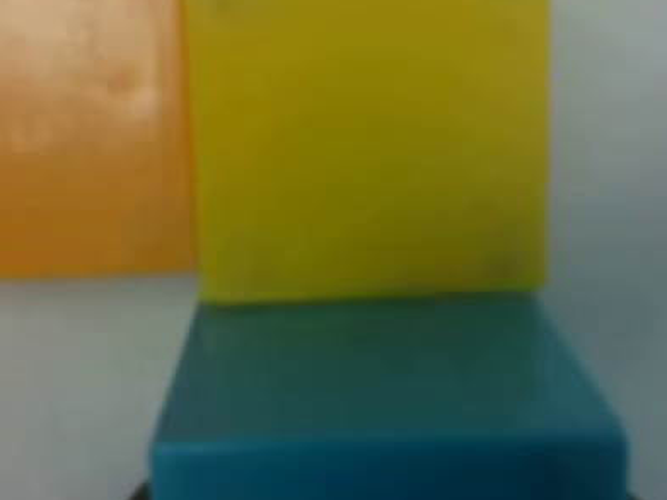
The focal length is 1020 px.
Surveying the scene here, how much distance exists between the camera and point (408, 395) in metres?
0.094

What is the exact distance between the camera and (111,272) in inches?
4.41

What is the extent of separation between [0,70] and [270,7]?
0.029 m

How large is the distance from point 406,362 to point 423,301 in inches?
0.65

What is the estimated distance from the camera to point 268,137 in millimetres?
111

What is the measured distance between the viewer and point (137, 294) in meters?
0.149

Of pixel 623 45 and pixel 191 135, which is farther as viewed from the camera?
pixel 623 45

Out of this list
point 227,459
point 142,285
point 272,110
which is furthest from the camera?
point 142,285

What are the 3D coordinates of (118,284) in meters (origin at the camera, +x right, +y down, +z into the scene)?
(-0.031, 0.005, 0.148)

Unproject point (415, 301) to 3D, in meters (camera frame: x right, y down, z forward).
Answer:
(0.009, 0.006, 0.116)

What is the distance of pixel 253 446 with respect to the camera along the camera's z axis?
86 millimetres

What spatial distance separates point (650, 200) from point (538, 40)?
5.6 cm

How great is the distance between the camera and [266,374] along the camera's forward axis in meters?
0.098

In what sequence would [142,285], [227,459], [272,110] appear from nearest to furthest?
[227,459]
[272,110]
[142,285]

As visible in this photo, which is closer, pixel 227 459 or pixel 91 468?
pixel 227 459

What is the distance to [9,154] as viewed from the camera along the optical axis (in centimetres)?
10.8

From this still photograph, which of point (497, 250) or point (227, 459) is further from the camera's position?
point (497, 250)

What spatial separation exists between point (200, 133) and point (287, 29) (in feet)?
0.047

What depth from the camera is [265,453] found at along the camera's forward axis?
86 millimetres

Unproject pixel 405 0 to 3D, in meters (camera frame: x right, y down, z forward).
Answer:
(0.008, -0.027, 0.110)

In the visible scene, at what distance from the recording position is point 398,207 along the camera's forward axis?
114 millimetres

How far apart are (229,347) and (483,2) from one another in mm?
46
